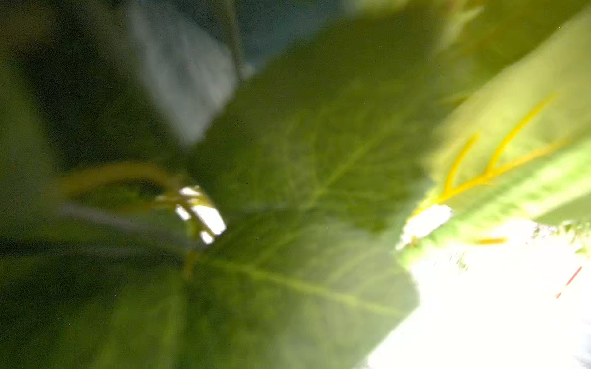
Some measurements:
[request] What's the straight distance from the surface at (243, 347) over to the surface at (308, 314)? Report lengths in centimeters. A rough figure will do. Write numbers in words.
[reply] two centimetres
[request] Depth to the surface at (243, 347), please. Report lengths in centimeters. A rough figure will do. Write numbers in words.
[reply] five centimetres
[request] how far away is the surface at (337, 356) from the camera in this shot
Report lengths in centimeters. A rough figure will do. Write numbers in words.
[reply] six centimetres
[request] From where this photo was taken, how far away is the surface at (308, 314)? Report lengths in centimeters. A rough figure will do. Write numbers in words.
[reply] six centimetres
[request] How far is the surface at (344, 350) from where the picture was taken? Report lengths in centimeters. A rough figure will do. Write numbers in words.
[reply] six centimetres
